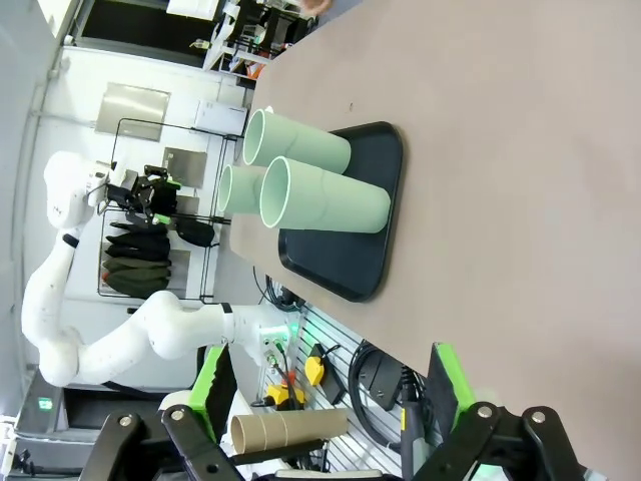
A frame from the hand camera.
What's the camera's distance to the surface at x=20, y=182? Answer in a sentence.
The surface at x=20, y=182 lies at roughly 10.1 feet from the camera.
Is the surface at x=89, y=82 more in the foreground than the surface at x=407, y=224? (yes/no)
No.
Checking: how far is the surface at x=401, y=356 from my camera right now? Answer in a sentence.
From the viewpoint of this photo, the surface at x=401, y=356 is 1.4 feet away.
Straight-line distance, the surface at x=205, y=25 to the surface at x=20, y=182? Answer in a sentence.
Taking depth into account, the surface at x=205, y=25 and the surface at x=20, y=182 are 9.8 feet apart.
